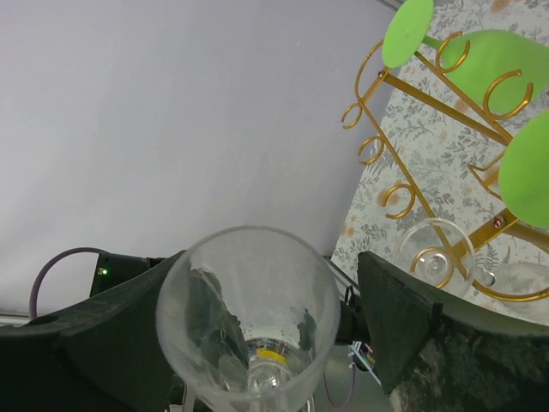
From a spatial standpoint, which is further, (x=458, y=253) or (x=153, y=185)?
(x=153, y=185)

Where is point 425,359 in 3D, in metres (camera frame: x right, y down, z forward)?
(0.035, 0.035, 0.078)

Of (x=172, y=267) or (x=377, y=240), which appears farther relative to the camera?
(x=377, y=240)

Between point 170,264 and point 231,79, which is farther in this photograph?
point 231,79

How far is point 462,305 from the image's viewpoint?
82mm

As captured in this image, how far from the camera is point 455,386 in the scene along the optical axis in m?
0.07

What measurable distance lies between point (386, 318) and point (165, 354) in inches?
2.75

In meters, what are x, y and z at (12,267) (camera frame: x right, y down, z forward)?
(-0.610, 0.132, 0.764)

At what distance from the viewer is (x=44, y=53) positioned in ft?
2.21

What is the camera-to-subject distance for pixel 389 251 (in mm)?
776

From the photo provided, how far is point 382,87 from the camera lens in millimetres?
919

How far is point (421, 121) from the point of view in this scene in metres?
0.77

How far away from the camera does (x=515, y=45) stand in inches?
13.90

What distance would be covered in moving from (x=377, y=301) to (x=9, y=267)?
92.2cm

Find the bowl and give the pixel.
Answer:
(250, 313)

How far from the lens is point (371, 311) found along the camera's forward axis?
12.3 cm

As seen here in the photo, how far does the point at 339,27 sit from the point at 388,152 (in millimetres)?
346

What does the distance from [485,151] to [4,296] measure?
3.533 ft
